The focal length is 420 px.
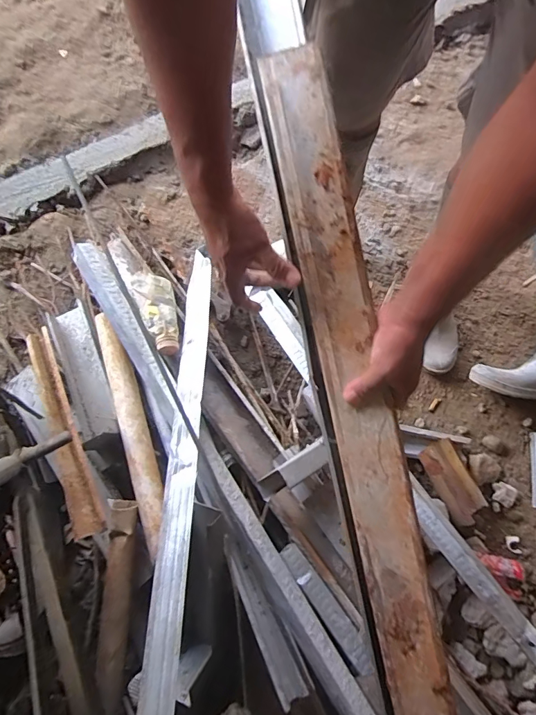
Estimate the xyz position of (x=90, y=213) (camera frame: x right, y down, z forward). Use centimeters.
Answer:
(-43.2, -35.1, 101.8)

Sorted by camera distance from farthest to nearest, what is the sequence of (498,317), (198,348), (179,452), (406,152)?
(406,152), (498,317), (198,348), (179,452)

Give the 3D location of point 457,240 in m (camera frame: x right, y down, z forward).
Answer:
(0.173, -0.107, 0.383)

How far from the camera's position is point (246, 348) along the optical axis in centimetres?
95.7

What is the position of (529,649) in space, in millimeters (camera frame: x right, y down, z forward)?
(416, 464, 665)

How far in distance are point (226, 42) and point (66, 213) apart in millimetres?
825

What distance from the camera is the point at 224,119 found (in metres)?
0.389

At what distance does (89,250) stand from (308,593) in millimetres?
712

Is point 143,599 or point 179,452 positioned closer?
point 179,452

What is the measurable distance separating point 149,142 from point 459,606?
126.3 centimetres

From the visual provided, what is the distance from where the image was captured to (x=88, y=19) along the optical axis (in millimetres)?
1268

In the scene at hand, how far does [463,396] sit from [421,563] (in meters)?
0.526

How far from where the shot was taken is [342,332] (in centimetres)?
48.9

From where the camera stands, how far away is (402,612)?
0.507 m

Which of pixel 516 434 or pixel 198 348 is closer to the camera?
pixel 198 348

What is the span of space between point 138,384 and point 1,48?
1.199 metres

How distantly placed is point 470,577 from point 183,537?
1.599ft

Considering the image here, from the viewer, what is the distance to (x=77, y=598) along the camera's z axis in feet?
2.618

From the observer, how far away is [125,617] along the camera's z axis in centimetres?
70.0

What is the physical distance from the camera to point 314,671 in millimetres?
641

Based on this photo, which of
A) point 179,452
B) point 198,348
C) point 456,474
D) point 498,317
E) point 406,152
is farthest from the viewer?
point 406,152

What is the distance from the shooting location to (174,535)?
566 mm
